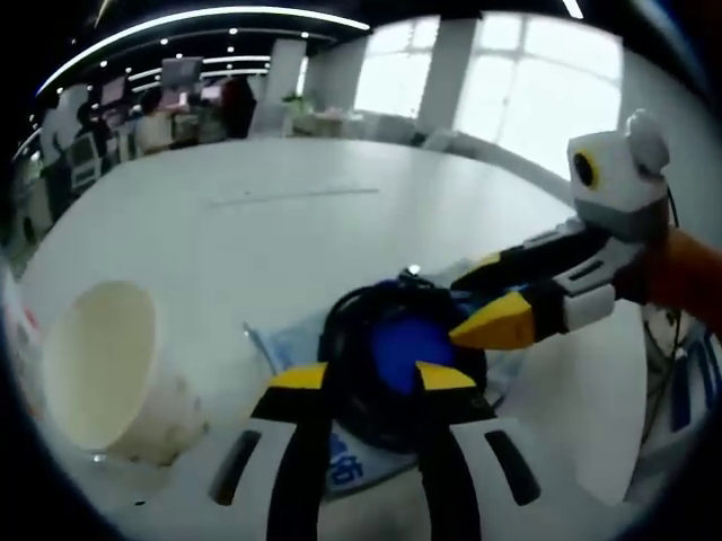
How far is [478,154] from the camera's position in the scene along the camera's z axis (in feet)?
7.31

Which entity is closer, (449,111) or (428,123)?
(449,111)

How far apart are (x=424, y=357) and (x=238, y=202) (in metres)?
0.31

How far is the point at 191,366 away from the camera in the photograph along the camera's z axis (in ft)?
0.36

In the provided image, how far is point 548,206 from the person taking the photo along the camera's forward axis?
84.7 centimetres

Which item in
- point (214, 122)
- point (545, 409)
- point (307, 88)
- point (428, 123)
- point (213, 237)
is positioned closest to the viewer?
point (545, 409)

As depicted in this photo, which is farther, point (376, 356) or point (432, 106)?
point (432, 106)

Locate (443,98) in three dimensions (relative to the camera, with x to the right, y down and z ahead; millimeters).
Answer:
(899, -2037, 2325)

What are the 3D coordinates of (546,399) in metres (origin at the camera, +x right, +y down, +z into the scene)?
(0.143, 0.109, 0.131)

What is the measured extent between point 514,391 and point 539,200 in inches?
43.20

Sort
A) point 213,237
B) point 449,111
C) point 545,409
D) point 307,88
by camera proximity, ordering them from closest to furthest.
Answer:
point 545,409
point 213,237
point 449,111
point 307,88

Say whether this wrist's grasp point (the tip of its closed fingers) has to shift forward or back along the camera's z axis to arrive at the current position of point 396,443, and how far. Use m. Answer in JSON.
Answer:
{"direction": "back", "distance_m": 0.030}

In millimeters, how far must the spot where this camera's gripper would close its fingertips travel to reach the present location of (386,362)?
13

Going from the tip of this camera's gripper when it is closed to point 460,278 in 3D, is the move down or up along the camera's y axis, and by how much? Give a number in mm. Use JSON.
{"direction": "up", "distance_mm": 40}

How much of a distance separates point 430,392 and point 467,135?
286.3 centimetres

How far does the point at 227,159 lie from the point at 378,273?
521mm

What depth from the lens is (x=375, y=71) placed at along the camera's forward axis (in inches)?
123.41

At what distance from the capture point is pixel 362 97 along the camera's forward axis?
3.54 m

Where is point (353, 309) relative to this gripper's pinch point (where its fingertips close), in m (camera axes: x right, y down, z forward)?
(-0.008, -0.023, 0.023)

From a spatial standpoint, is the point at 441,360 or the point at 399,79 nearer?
the point at 441,360

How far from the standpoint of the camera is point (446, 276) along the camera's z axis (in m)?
0.22

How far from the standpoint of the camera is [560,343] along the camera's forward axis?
185 millimetres

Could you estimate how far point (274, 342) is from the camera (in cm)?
12.6

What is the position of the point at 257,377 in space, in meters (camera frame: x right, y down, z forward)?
(-0.068, 0.068, 0.122)

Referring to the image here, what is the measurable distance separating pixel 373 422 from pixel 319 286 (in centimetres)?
12.2

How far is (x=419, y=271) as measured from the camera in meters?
0.24

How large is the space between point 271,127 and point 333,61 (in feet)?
12.72
